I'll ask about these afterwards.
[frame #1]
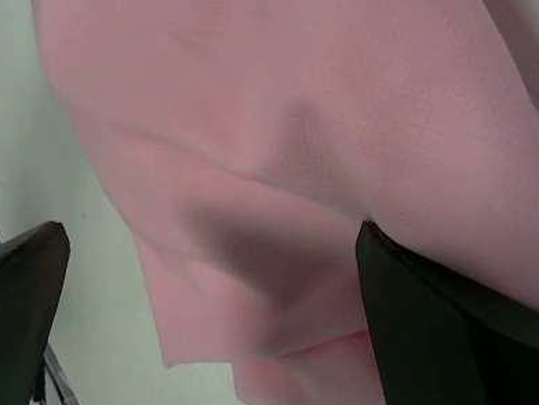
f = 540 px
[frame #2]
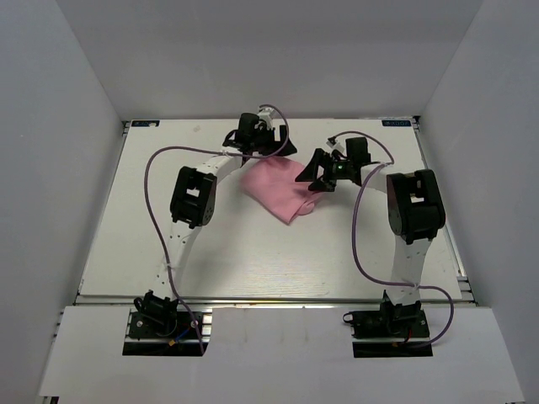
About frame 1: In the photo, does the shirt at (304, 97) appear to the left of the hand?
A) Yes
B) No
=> B)
